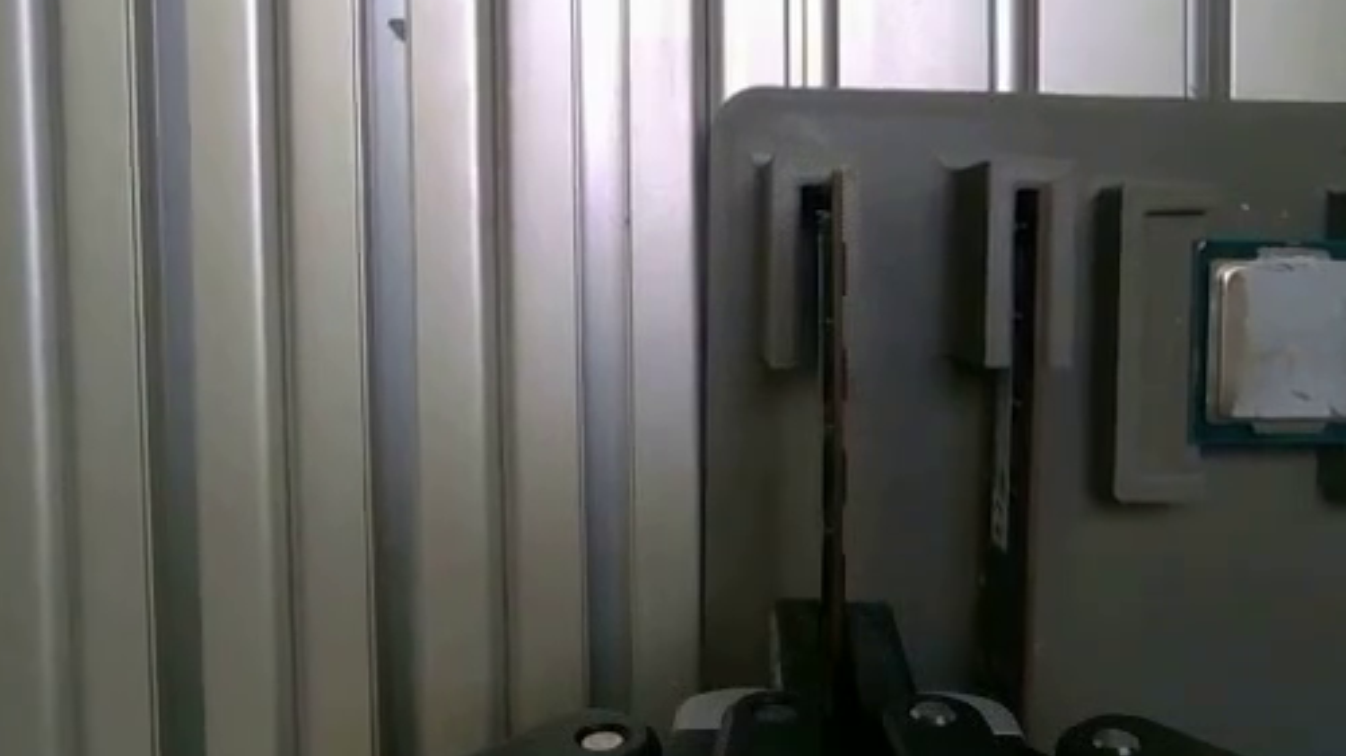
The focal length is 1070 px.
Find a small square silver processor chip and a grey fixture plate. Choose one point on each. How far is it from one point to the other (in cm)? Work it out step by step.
Small square silver processor chip: at (1288, 310), depth ≈ 18.9 cm
Grey fixture plate: at (1325, 633), depth ≈ 20.6 cm
Gap across the image ≈ 6.5 cm
Depth gap = 20.6 - 18.9 = 1.7 cm
Distance = sqrt(gap across the image^2 + depth gap^2) = sqrt(6.5^2 + 1.7^2) = 6.7 cm
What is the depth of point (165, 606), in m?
0.194
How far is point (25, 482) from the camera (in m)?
0.191
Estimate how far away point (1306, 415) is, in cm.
19.1
